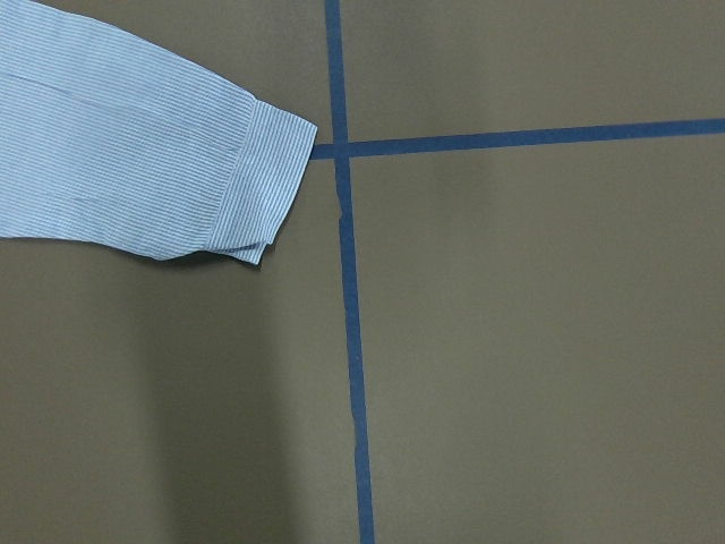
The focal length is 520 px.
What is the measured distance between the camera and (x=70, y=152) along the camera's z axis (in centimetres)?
34.9

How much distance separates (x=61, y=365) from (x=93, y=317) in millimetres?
39

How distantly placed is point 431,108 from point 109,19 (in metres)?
0.222

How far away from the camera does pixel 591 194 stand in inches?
14.08

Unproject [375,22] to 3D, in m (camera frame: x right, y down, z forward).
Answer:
(0.008, -0.166, 0.350)

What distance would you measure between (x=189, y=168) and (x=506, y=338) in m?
0.243

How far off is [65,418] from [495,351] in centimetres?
29.5

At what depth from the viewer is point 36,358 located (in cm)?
35.1

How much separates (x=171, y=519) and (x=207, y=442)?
0.193ft

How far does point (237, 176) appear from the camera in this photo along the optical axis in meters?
0.349

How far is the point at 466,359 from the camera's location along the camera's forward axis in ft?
1.178

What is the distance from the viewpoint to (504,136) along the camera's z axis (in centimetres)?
35.5

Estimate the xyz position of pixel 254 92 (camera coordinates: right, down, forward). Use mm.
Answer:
(-73, -119, 351)

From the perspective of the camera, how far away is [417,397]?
35.9cm

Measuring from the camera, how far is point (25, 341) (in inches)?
13.81

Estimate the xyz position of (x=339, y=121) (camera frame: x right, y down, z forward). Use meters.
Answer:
(-0.017, -0.100, 0.352)

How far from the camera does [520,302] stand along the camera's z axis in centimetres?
35.9

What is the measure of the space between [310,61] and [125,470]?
30.3 cm
